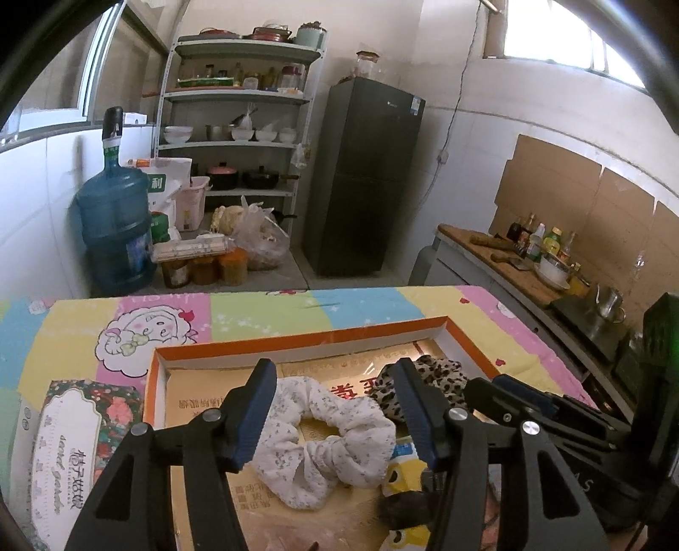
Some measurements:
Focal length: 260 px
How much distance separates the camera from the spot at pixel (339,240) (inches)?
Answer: 72.1
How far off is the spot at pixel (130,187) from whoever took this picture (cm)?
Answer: 52.3
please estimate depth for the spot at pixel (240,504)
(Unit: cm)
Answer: 11.4
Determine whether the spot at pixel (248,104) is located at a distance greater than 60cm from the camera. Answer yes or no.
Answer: Yes.
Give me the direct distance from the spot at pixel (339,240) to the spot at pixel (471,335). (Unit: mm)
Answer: 1589
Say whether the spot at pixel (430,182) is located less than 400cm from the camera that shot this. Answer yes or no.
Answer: Yes.
